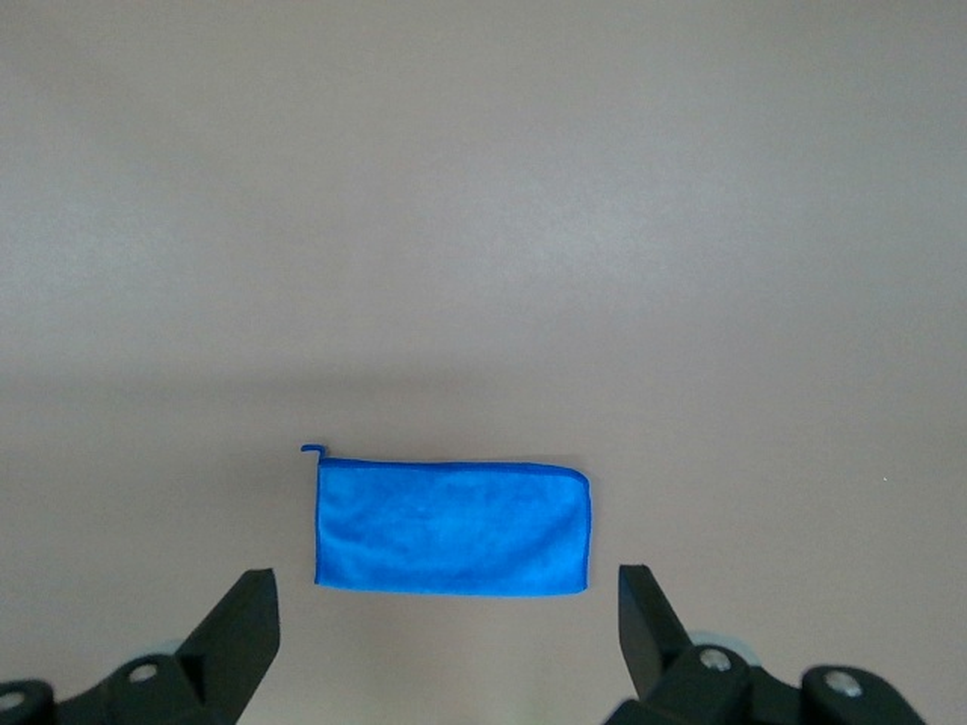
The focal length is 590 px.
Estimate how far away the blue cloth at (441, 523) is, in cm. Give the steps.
Actual span ≈ 29.9 cm
Endpoints: (317, 516), (590, 532)
Apparent span = sqrt((590 - 317)^2 + (532 - 516)^2) = 273 px
Distance = focal length * actual span / apparent span = 590 * 29.9 / 273 = 64.6 cm
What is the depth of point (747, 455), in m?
0.626
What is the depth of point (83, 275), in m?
0.615
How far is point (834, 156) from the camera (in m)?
0.582
